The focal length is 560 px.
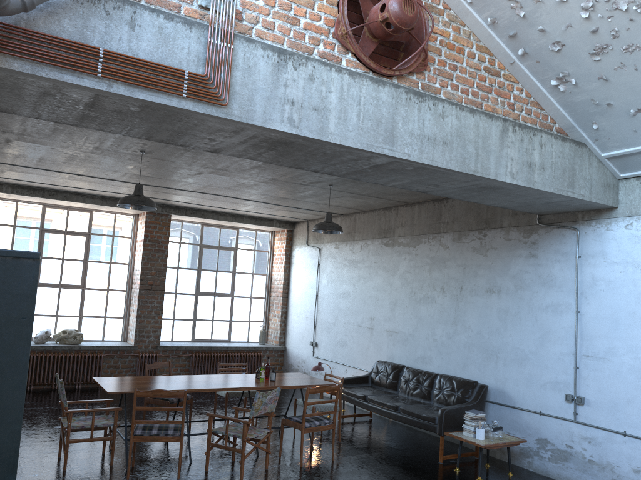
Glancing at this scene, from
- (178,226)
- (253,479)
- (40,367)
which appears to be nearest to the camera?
(253,479)

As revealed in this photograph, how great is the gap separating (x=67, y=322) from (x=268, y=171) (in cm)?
655

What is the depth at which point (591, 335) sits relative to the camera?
684cm

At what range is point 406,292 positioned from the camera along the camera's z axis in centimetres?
989

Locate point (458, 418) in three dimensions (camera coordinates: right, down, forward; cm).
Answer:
(189, 244, 759)

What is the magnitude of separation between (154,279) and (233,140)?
8014mm

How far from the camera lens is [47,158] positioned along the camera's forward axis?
26.7 ft

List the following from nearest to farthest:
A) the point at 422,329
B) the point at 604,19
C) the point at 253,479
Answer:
the point at 604,19 < the point at 253,479 < the point at 422,329

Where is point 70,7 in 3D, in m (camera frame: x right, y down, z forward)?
(-1.62, -1.51, 3.61)

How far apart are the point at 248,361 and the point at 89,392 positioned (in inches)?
141

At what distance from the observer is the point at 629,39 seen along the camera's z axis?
499 centimetres

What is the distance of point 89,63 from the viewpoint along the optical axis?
144 inches

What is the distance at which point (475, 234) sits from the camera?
864cm

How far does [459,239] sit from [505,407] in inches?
104

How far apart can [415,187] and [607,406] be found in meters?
3.47

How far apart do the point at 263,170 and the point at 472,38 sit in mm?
3516

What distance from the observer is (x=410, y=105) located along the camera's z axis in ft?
16.7

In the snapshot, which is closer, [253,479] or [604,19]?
[604,19]

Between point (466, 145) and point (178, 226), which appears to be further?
point (178, 226)

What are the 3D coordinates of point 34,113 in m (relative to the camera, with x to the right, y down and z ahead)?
(-2.22, -0.98, 4.31)

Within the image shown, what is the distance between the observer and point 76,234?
12.0m

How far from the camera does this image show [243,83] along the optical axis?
4.22 m

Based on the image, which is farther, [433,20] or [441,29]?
[441,29]
